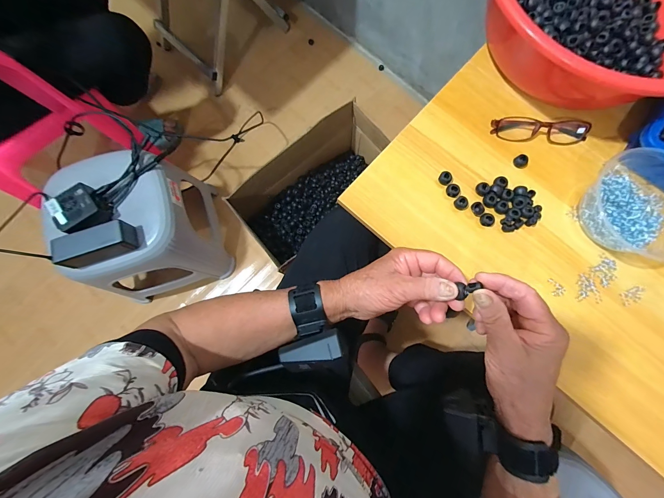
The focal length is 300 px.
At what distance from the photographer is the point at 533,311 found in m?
0.253

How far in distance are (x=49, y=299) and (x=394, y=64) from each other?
1.296 metres

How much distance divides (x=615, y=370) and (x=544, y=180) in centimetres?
25.6

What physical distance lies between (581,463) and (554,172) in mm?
521

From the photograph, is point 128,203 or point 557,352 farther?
point 128,203

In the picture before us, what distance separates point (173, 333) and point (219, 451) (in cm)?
12.7

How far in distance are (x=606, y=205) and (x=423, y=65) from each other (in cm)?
73.7

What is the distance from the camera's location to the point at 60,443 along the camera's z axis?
0.518 feet

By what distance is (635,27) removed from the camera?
0.416 metres

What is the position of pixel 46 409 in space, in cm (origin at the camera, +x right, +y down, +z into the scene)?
(-17.0, 9.6, 17.7)

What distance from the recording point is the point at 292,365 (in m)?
0.309

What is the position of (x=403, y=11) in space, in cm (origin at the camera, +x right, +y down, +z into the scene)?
(19.8, -65.4, 81.8)

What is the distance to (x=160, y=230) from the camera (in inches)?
24.06

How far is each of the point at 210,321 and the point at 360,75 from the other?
0.967 m

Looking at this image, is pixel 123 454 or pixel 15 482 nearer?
pixel 15 482

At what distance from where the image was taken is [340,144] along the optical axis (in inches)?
30.62

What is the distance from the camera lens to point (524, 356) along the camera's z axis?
0.246m

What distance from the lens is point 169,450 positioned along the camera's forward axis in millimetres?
197

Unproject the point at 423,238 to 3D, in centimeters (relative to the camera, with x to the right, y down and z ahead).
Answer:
(12.5, -1.5, 40.6)

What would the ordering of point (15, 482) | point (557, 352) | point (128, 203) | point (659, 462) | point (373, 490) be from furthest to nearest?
point (128, 203), point (659, 462), point (373, 490), point (557, 352), point (15, 482)

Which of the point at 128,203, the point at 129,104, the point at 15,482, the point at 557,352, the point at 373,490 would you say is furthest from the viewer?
the point at 129,104

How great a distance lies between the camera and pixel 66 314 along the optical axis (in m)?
0.911

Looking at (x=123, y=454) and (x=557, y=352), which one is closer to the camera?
(x=123, y=454)
